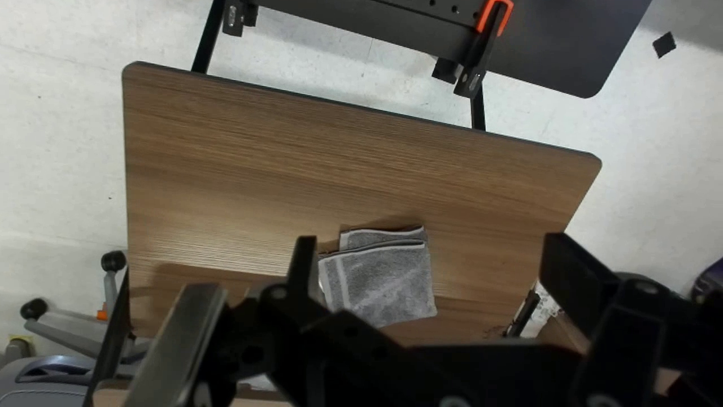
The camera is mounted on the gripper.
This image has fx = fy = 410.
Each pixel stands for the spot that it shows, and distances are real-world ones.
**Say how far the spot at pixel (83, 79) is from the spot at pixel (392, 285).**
40.1 in

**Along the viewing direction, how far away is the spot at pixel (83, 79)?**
43.5 in

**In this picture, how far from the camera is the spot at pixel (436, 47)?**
18.4 in

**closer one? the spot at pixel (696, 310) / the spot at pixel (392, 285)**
the spot at pixel (696, 310)

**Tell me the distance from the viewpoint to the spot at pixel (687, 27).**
44.8 in

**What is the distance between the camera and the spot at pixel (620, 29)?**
19.1 in

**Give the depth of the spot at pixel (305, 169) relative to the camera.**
22.2 in

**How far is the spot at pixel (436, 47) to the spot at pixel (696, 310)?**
16.1 in

